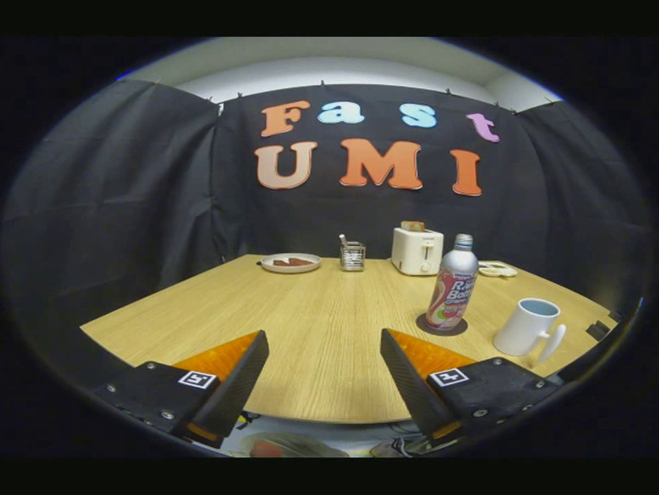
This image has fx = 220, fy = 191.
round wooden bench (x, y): Can't see any round wooden bench.
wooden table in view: Yes.
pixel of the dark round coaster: (454, 331)
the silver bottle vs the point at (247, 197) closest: The silver bottle.
